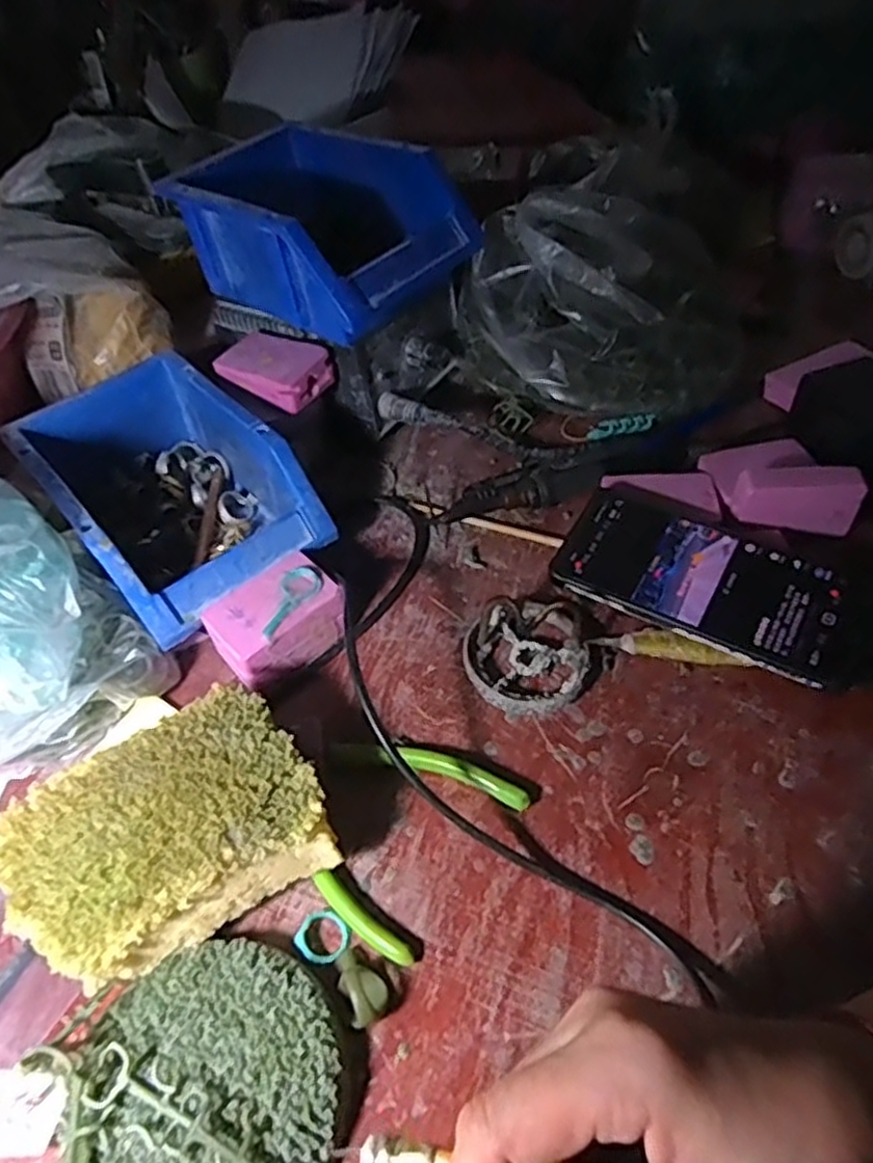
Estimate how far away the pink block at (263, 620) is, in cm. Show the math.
Edges: (221, 657), (338, 584)
Real size ≈ 7.9 cm
Size in the image = √((338 − 221)² + (657 − 584)²) = 138 px
Focal length ≈ 760 px
Depth = focal length × real size / size in the image = 760 × 7.9 / 138 = 43.5 cm
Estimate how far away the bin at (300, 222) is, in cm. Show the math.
Edges: (210, 289), (440, 162)
Real size ≈ 17.2 cm
Size in the image = √((440 − 210)² + (289 − 162)²) = 263 px
Depth = focal length × real size / size in the image = 760 × 17.2 / 263 = 49.7 cm
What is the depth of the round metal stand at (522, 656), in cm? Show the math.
Edges: (461, 656), (599, 656)
Real size ≈ 7.6 cm
Size in the image = 599 − 461 = 138 px
Depth = focal length × real size / size in the image = 760 × 7.6 / 138 = 41.9 cm
